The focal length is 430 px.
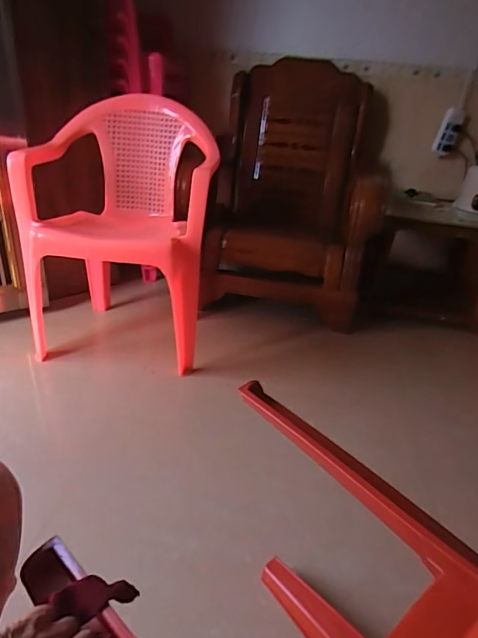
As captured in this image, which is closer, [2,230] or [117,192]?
[2,230]

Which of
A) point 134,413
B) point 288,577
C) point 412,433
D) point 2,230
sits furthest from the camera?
point 412,433

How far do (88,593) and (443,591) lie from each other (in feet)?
1.038

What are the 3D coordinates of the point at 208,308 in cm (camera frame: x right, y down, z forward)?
(-11.5, -3.8, 162.9)

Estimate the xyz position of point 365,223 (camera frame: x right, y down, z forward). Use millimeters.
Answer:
(402, -303, 1361)

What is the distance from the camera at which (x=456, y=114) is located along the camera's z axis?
163.8 centimetres

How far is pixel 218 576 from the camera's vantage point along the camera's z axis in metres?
0.782

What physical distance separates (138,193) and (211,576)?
4.053 ft

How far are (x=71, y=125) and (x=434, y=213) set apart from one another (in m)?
1.288

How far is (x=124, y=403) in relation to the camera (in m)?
1.251

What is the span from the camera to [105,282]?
62.39 inches

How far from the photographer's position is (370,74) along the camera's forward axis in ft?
5.428

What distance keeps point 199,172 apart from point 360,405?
0.935 metres

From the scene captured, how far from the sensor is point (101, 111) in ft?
4.227

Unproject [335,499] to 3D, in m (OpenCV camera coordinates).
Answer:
(0.204, 0.382, 0.906)

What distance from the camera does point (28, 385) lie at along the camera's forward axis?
1.317 meters

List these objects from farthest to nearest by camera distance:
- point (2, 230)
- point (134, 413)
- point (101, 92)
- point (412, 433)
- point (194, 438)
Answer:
point (101, 92) → point (412, 433) → point (2, 230) → point (134, 413) → point (194, 438)

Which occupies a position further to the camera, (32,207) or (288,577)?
(32,207)

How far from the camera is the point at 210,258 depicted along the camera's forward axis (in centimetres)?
156.7

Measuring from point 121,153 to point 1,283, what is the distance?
0.578 metres

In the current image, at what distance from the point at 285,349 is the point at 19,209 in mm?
918

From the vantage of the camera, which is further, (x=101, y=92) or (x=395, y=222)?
(x=101, y=92)

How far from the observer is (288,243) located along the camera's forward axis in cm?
151.9
